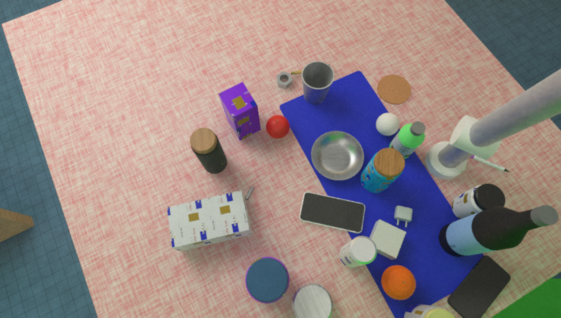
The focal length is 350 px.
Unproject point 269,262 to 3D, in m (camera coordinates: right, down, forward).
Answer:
(-0.021, 0.196, 0.665)

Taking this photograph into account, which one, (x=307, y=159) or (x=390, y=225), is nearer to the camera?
(x=390, y=225)

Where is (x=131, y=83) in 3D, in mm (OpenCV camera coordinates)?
(-407, -205, 957)

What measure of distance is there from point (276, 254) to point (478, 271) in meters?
0.449

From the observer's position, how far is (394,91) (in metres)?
0.939

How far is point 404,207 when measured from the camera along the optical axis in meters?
0.814

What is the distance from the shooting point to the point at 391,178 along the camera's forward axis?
0.737m

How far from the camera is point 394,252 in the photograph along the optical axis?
2.507 feet

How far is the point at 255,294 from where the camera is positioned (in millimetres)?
646

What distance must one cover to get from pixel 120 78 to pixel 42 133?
0.796 feet

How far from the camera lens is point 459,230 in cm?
71.5

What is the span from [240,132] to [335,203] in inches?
11.22

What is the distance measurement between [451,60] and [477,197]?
437 mm

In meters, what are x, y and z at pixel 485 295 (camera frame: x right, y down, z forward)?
(0.445, 0.294, 0.760)

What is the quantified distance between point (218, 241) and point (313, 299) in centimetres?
24.3

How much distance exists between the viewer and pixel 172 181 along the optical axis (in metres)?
0.862

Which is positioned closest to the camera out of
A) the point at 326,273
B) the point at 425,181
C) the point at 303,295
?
the point at 303,295

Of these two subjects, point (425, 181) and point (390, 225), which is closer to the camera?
point (390, 225)

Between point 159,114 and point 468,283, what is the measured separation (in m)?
0.840

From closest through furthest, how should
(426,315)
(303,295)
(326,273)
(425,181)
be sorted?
(426,315) → (303,295) → (326,273) → (425,181)

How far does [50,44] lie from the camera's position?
1003 millimetres

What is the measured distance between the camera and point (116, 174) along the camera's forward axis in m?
0.869

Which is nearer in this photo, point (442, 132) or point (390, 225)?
point (390, 225)
